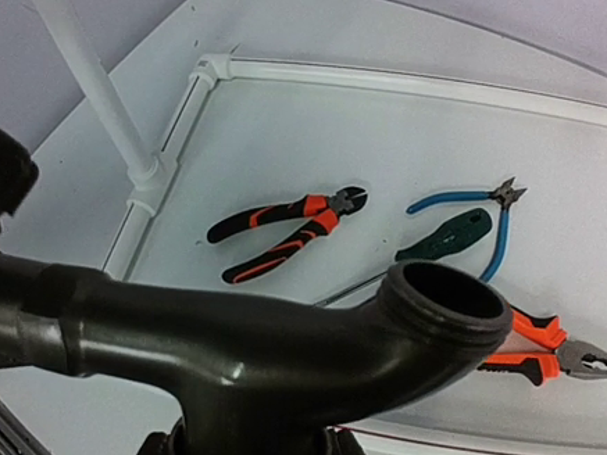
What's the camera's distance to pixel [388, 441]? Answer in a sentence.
Pixel [388, 441] lies at roughly 0.361 m from the camera.
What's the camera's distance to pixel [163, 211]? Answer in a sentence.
Pixel [163, 211] lies at roughly 0.494 m from the camera.
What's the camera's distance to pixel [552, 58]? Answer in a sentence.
Pixel [552, 58] lies at roughly 0.551 m from the camera.
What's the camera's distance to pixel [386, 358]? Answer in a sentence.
Pixel [386, 358] lies at roughly 0.064 m from the camera.
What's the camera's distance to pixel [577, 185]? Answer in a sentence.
Pixel [577, 185] lies at roughly 0.457 m from the camera.
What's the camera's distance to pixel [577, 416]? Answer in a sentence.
Pixel [577, 416] lies at roughly 0.348 m from the camera.
